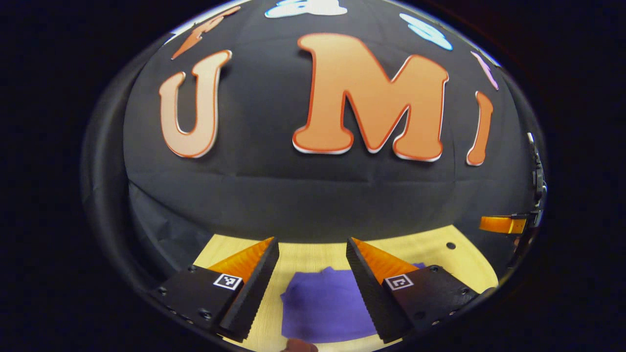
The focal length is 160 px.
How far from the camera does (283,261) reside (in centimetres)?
36.1

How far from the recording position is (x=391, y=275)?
0.067m

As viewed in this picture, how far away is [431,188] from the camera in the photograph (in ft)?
0.992

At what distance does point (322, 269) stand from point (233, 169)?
1.180 feet

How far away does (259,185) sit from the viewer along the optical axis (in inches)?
11.61

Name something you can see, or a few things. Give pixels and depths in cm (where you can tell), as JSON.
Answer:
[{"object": "purple garment", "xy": [325, 308]}, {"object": "pale wooden table", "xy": [308, 254], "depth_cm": 39.7}]

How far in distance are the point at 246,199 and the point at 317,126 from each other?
220 millimetres

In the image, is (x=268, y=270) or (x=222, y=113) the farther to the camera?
(x=222, y=113)

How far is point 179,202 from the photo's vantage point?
0.303m

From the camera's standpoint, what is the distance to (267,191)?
0.999ft

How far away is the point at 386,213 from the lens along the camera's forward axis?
373mm

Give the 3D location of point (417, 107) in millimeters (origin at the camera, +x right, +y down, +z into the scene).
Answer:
(186, -143, 204)

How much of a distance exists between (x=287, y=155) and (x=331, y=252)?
345 millimetres

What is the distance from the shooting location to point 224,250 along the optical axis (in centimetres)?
34.0

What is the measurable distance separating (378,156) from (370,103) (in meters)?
0.118

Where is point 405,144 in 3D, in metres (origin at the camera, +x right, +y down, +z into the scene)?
(0.175, -0.073, 0.252)

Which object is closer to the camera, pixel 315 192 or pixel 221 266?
pixel 221 266

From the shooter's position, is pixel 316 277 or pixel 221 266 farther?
pixel 316 277
